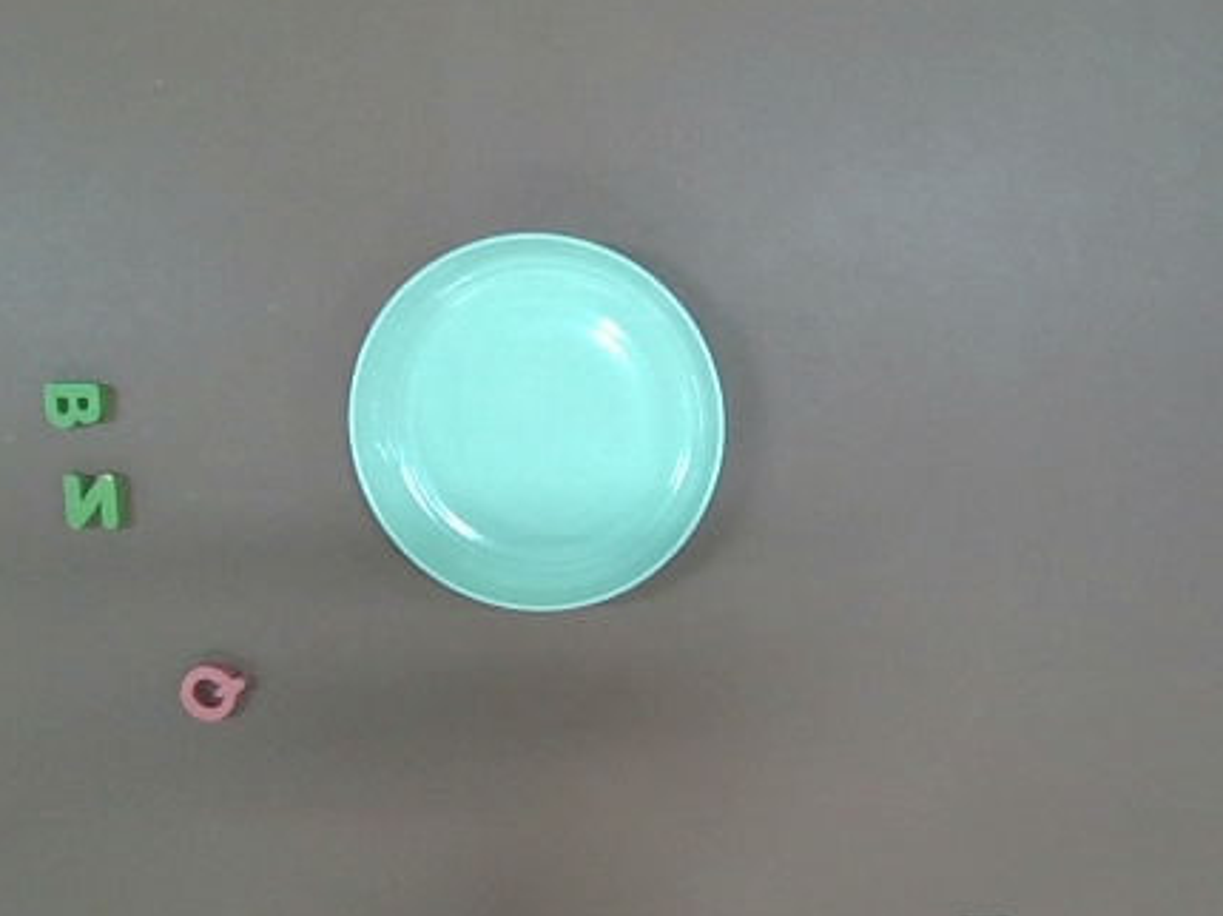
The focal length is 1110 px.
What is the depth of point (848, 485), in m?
0.604
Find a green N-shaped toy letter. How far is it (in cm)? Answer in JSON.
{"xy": [103, 493], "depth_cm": 61.2}
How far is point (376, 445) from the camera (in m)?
0.589
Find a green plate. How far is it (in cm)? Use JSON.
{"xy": [538, 405], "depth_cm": 59.8}
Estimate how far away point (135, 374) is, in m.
0.607
